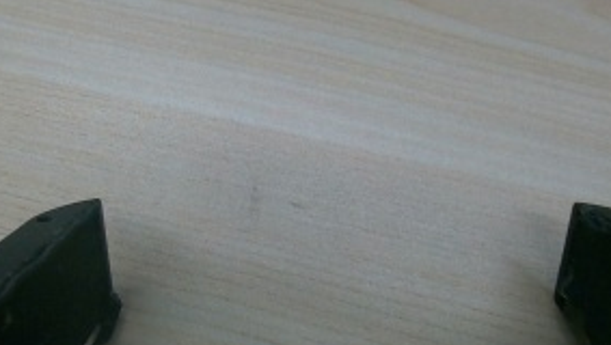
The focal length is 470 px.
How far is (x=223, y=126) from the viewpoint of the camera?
0.116m

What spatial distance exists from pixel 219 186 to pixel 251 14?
0.055 meters

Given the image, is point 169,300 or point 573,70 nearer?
point 169,300

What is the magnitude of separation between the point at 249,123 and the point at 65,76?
0.051 meters

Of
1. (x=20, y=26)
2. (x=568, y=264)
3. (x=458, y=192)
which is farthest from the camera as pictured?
(x=20, y=26)

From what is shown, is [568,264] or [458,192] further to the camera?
[458,192]

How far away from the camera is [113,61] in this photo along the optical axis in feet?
0.409

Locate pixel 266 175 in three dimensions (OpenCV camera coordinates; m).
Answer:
(-0.009, 0.001, 0.110)

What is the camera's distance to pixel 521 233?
10.4 cm

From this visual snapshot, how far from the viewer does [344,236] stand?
0.103 metres

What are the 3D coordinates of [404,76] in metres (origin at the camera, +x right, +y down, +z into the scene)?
(0.026, -0.025, 0.124)

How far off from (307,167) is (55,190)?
5.9 centimetres

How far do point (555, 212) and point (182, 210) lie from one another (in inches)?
3.31

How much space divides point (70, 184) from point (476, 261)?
9.3 centimetres

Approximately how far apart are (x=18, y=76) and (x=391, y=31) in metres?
0.101

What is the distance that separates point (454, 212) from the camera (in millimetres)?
106

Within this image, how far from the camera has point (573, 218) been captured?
8.3cm

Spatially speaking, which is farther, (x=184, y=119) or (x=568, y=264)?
(x=184, y=119)

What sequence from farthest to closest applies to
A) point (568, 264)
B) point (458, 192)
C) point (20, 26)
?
point (20, 26), point (458, 192), point (568, 264)

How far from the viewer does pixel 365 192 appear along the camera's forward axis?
4.26 inches

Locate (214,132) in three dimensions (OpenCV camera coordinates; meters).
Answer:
(-0.022, -0.010, 0.115)

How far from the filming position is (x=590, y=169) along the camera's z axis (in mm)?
112

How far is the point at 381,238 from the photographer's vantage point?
4.05 inches
